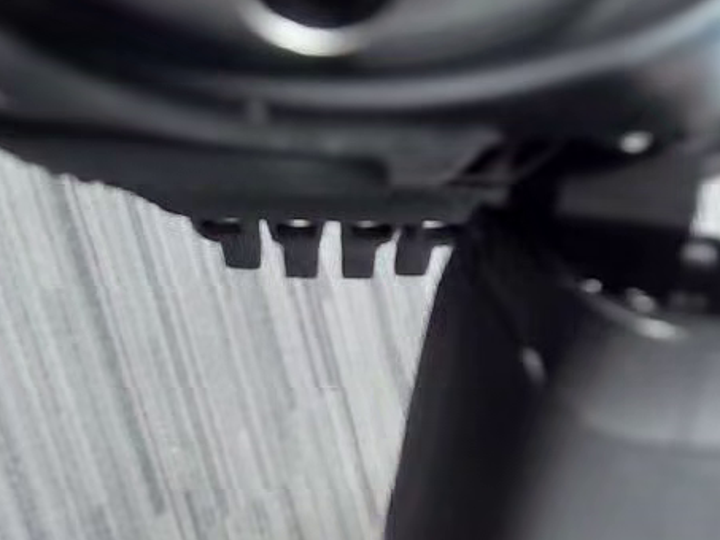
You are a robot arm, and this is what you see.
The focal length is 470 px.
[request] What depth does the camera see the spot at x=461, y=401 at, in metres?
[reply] approximately 0.053 m
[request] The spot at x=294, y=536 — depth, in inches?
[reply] approximately 26.4 in
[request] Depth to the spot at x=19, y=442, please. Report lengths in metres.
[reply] approximately 0.480 m
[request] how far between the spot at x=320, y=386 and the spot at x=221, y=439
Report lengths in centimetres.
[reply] approximately 16.2 cm
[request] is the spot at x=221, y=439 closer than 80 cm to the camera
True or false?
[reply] true
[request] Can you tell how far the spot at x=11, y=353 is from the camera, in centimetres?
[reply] approximately 47.9 cm
